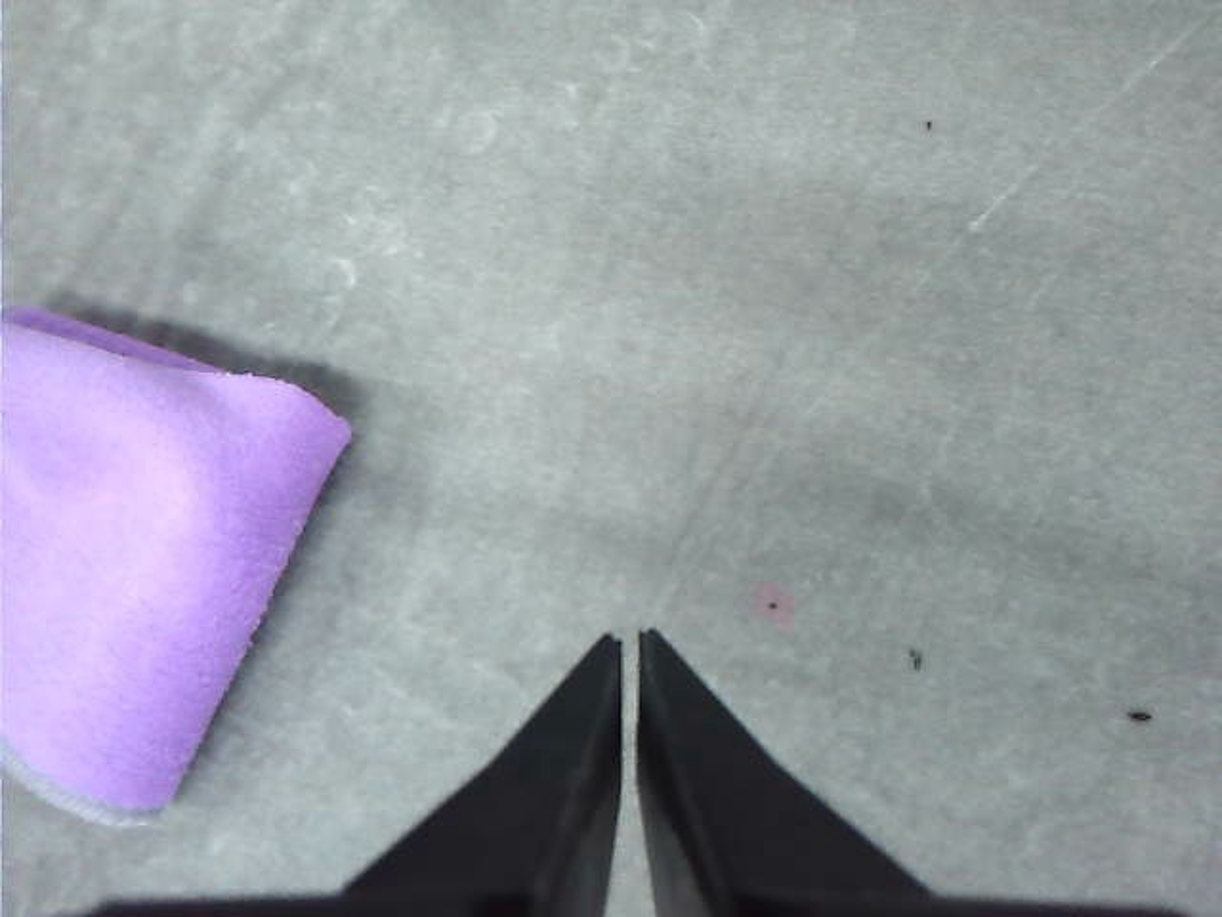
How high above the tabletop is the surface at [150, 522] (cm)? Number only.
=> 2.8
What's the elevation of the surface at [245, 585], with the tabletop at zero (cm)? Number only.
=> 2.2
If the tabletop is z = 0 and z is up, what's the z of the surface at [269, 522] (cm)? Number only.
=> 2.6
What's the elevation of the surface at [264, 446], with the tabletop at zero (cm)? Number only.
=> 2.9
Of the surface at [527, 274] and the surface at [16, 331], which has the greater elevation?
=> surface at [16, 331]
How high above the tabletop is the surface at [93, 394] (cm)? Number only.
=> 2.2
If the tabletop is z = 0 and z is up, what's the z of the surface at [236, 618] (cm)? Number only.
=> 1.8
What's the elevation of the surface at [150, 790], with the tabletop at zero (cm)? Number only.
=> 1.6
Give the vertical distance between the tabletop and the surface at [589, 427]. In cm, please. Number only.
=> 0.0
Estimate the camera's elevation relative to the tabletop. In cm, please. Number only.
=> 23.4
